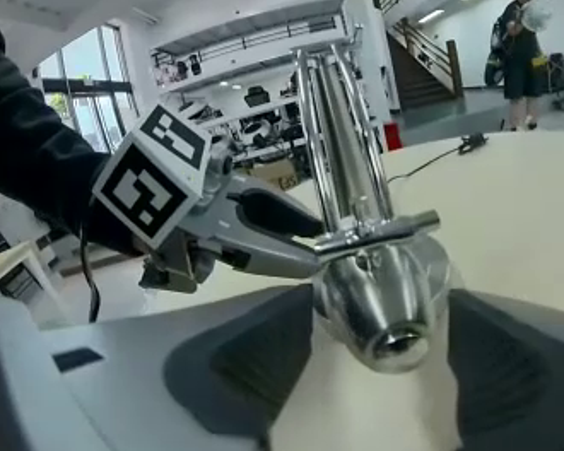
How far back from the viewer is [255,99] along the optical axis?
4.781 metres

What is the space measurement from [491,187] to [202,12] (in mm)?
8595

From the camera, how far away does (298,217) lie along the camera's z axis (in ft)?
1.026

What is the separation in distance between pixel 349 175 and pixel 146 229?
163 millimetres

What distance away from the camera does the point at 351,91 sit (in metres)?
0.171

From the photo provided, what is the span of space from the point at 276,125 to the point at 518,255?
104.85 inches

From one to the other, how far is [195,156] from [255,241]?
86 millimetres

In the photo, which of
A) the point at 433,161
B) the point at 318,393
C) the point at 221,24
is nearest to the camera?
the point at 318,393

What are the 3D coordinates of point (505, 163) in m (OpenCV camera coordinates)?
(0.444, -0.109, 0.381)

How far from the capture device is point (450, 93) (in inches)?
157.42

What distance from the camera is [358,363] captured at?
215mm

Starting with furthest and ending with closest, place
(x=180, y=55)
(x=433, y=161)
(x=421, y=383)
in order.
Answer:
(x=180, y=55) > (x=433, y=161) > (x=421, y=383)

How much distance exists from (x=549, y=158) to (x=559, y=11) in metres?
4.844

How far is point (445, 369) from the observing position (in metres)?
0.171

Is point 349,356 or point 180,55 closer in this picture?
point 349,356

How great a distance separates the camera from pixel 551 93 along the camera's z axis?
2155 mm

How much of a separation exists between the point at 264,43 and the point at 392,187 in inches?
321.52

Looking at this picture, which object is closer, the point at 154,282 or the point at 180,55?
the point at 154,282

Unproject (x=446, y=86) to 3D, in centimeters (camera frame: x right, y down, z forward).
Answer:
(330.7, -287.1, 406.9)

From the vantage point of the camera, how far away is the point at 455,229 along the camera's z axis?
1.015 ft

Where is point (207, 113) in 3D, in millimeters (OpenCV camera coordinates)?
(-797, -1069, 2545)

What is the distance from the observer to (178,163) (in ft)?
0.633

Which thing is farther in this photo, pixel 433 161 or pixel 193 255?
pixel 433 161
